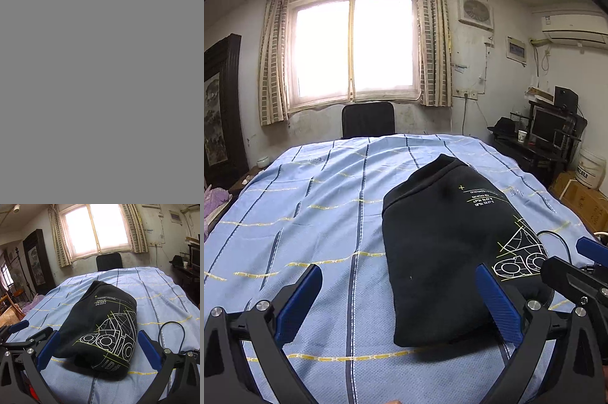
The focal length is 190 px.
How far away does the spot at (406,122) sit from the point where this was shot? 61.0 inches
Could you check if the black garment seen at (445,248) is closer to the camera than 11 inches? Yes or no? Yes
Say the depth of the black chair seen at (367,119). 56.8 inches
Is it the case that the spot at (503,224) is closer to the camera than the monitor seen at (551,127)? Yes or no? Yes
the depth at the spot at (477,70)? 53.4 inches
